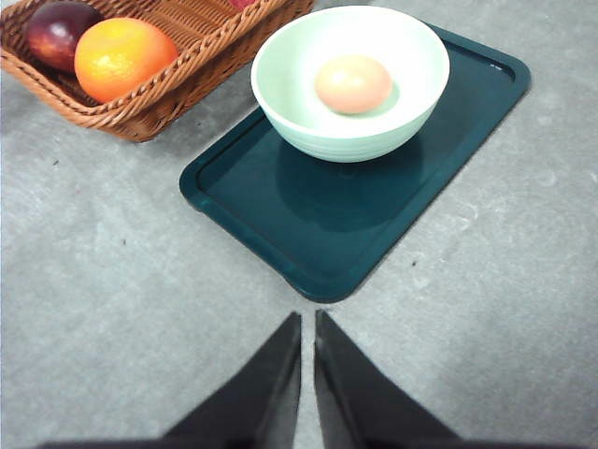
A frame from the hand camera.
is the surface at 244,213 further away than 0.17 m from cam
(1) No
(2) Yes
2
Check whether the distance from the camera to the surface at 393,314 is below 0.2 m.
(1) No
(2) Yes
1
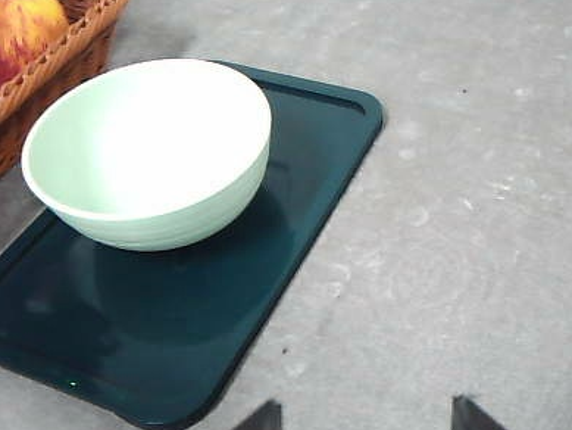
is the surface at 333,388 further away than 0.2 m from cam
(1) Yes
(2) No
1
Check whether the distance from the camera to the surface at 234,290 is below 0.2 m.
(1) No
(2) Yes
1
